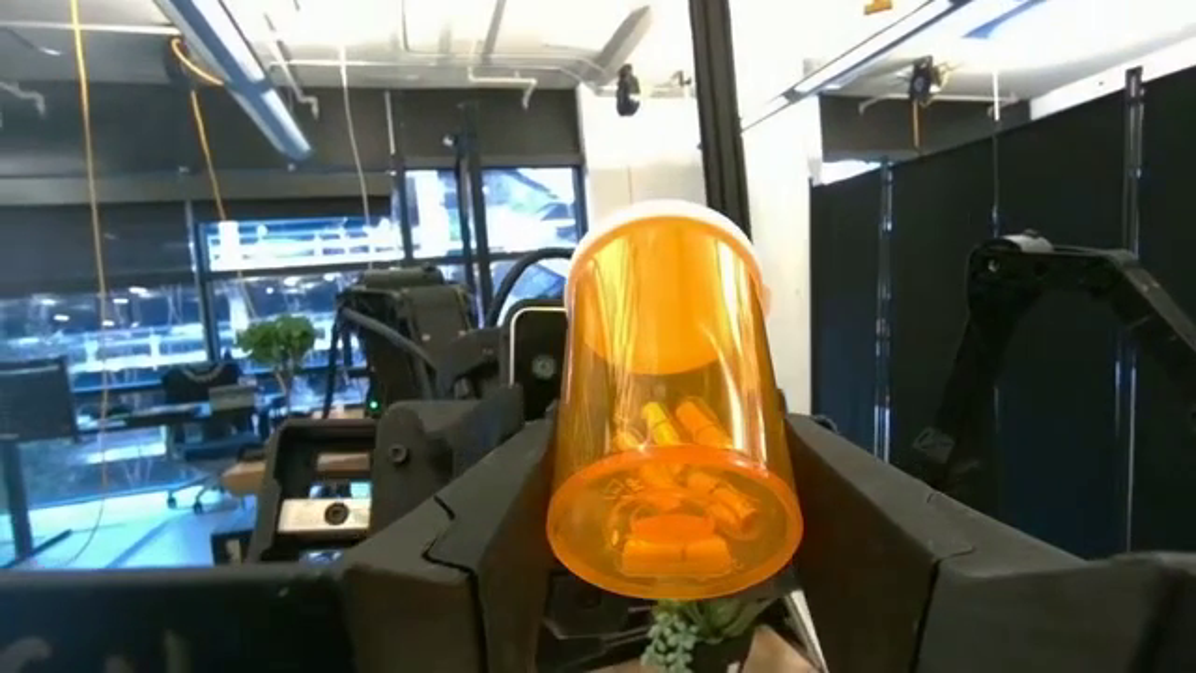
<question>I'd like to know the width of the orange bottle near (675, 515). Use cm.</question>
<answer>It's about 4 centimetres across.</answer>
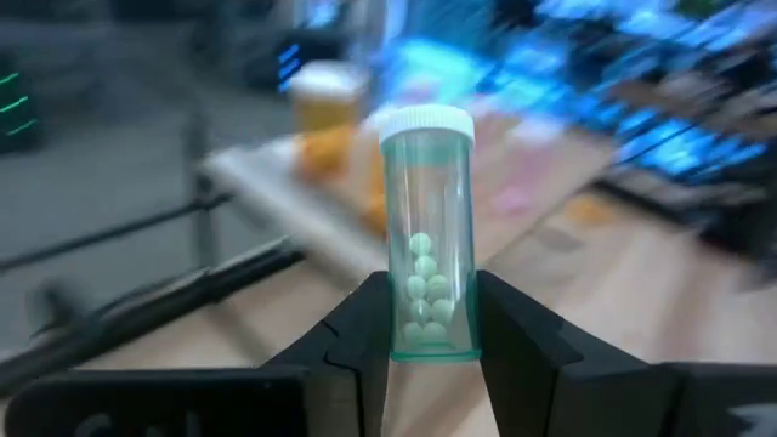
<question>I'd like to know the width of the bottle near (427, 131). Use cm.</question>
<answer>It's about 2 centimetres across.</answer>
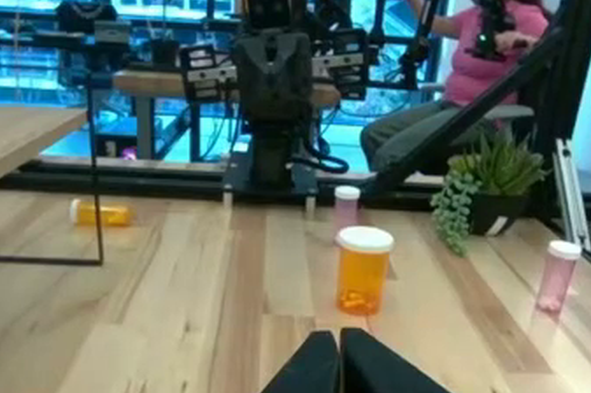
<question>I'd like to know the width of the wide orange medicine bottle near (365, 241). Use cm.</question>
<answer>It's about 4 centimetres across.</answer>
